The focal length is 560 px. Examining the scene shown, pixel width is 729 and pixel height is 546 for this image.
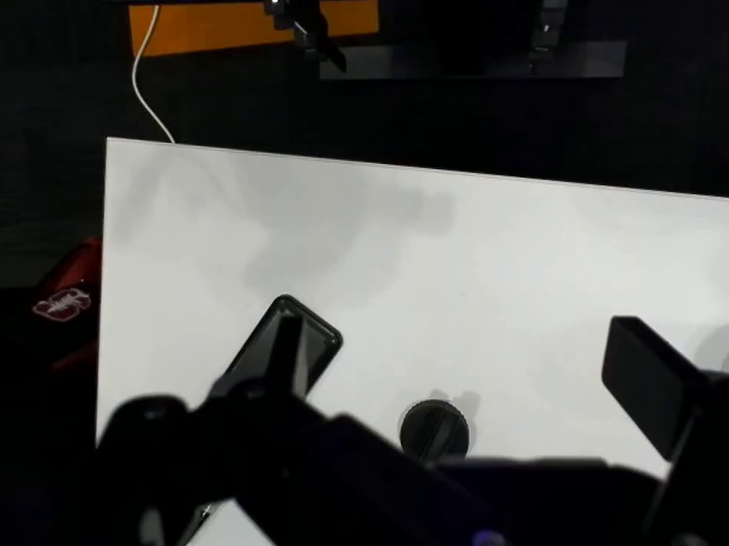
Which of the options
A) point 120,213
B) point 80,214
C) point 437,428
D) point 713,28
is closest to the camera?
point 437,428

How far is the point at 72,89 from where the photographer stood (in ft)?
4.48

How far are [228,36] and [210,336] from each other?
3.071ft

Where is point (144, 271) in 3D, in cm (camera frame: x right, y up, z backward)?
(-24.0, 0.2, -60.2)

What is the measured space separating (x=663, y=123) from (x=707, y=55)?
152 mm

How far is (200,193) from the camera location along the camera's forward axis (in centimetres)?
57.9

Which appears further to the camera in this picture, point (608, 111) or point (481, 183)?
point (608, 111)

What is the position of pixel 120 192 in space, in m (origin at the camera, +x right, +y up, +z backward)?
(-0.262, 0.087, -0.592)

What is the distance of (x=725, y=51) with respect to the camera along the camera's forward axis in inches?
45.86

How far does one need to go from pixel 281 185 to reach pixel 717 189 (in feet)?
3.47

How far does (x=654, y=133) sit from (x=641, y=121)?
0.04m

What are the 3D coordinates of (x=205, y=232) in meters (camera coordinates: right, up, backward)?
(-0.169, 0.043, -0.585)

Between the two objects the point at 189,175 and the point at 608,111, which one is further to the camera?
the point at 608,111

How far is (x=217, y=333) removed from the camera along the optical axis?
598 millimetres

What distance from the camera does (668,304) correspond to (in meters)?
0.53

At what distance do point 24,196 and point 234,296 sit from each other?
3.755 feet

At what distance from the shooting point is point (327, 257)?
570 mm

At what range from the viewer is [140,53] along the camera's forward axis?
52.03 inches

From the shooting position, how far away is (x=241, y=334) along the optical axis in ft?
1.95

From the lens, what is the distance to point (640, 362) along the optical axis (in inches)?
5.60

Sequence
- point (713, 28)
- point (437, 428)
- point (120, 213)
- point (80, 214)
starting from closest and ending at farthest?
point (437, 428) < point (120, 213) < point (713, 28) < point (80, 214)

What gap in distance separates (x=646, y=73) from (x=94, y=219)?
1334 millimetres

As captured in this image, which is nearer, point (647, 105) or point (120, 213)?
point (120, 213)
